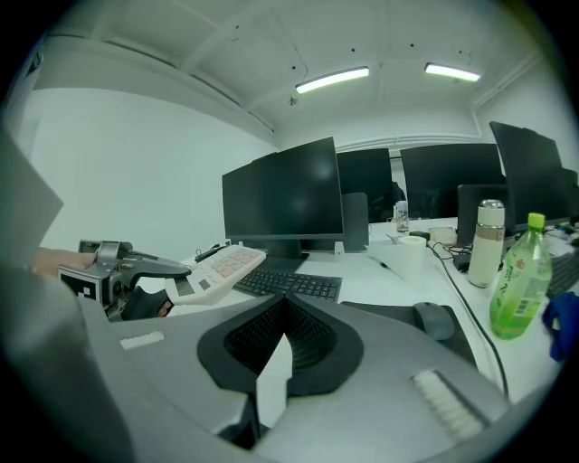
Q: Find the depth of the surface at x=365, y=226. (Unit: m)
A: I'd say 0.483 metres.
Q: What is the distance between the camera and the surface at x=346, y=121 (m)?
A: 2.158 metres.
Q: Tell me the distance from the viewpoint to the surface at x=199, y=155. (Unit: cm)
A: Around 133.6 centimetres.
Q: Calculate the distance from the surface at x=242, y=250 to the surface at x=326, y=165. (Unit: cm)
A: They're about 32.8 centimetres apart.
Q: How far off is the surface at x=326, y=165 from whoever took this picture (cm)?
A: 37.3 centimetres, roughly.
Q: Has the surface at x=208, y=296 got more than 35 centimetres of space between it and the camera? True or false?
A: false
